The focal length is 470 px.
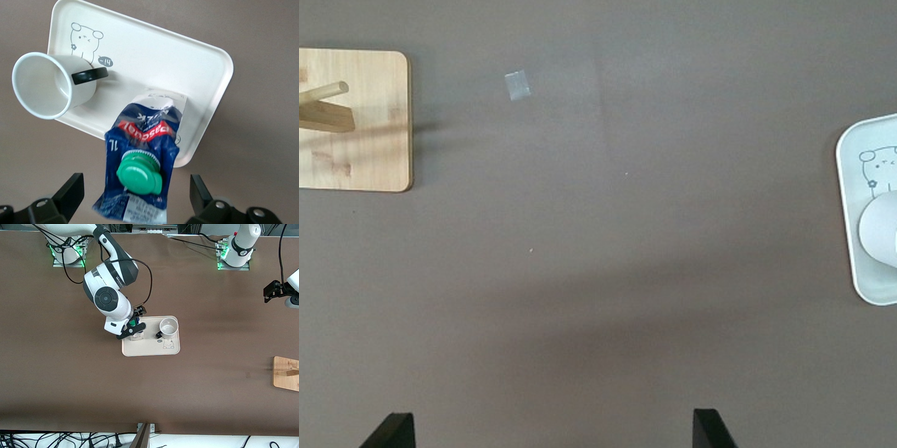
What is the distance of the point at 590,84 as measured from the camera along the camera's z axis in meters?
0.545

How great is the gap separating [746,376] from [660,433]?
13.1 cm

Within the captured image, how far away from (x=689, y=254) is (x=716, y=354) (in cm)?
13.0

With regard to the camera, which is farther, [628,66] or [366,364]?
[366,364]

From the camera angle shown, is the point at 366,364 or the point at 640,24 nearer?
the point at 640,24

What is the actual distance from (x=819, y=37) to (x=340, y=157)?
1.858ft

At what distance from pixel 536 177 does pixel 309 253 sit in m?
0.299

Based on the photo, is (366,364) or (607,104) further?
(366,364)

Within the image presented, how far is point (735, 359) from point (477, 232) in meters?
0.352

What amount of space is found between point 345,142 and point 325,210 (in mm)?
86

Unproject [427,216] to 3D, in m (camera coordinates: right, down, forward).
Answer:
(-0.205, -0.009, 0.563)

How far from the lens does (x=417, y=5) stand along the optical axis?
0.537 m

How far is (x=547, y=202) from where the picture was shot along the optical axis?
22.03 inches

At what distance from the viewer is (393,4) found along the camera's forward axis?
1.762 ft

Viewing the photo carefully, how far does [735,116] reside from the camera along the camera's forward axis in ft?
1.795

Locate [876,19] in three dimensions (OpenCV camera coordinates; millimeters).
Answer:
(307, -225, 535)

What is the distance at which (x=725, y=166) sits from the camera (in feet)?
1.815

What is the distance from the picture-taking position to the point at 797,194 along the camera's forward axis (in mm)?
556

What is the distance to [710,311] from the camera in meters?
0.572

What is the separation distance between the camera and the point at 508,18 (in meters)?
0.538

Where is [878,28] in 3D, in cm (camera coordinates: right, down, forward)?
(31.0, -21.6, 53.6)
